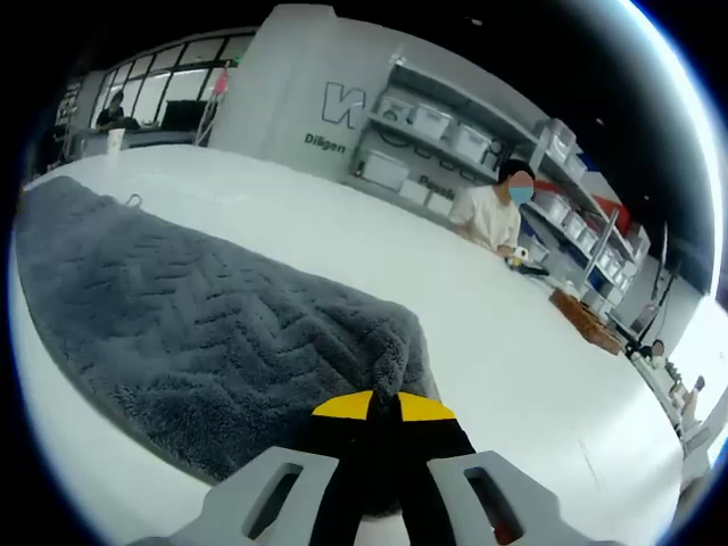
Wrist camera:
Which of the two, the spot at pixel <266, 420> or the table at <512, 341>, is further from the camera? That's the table at <512, 341>.
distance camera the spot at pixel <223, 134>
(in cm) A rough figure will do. The depth is 188 cm.
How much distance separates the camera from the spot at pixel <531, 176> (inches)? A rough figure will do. I'd say 45 in.
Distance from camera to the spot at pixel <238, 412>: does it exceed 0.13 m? no
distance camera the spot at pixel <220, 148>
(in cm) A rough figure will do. Approximately 195 cm.
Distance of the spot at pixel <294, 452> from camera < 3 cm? no
